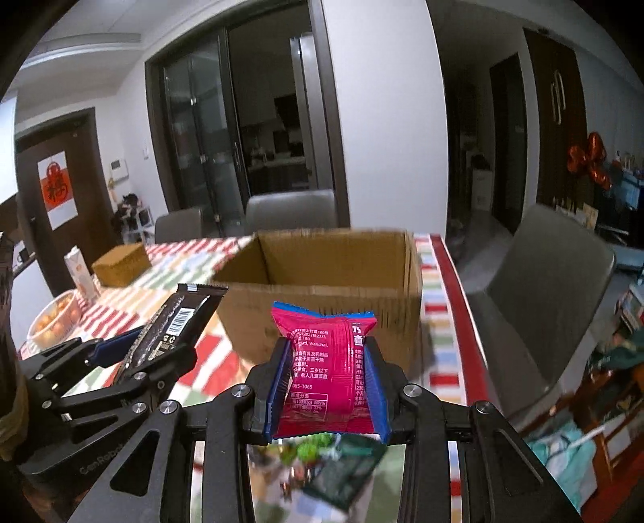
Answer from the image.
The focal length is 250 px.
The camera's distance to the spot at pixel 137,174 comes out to 1.67 meters.
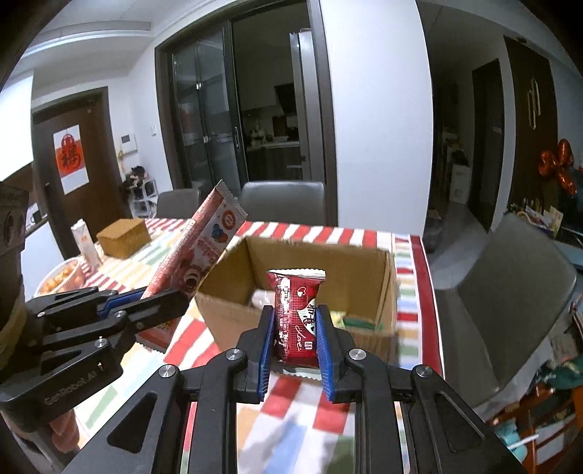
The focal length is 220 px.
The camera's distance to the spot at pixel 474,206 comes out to 2.41 meters.
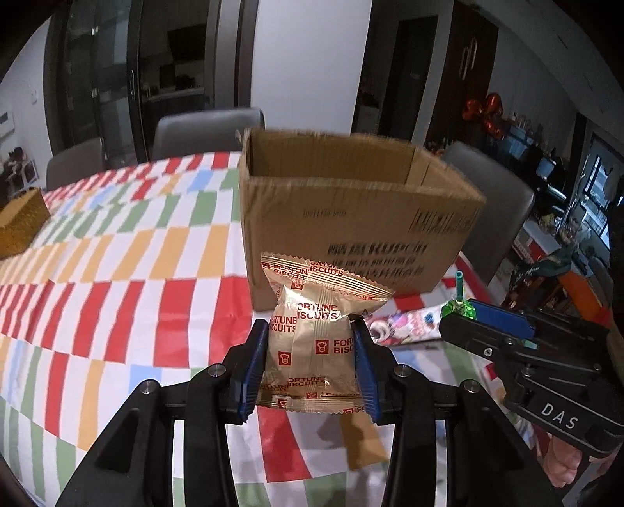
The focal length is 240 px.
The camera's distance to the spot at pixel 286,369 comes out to 0.10 meters.
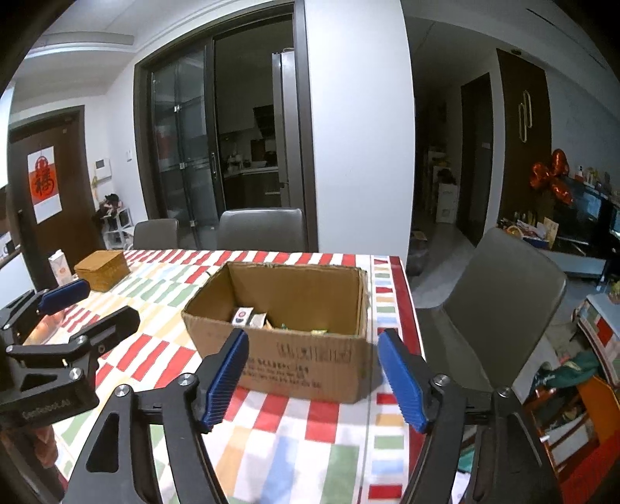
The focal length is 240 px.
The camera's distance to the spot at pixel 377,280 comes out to 0.59 meters.
